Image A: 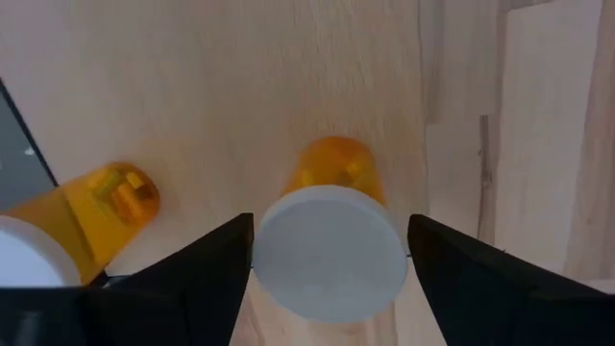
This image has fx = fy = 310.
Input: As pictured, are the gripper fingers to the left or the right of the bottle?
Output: right
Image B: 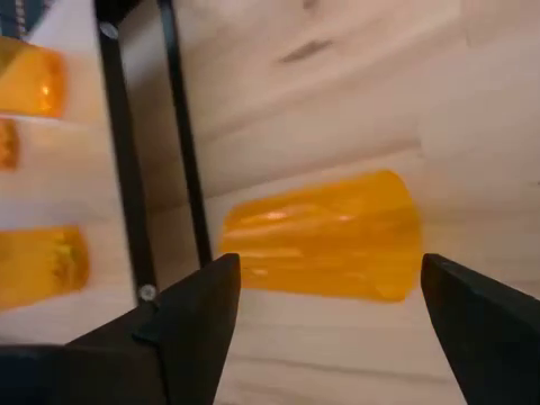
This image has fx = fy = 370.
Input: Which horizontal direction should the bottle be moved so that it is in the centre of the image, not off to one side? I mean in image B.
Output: right
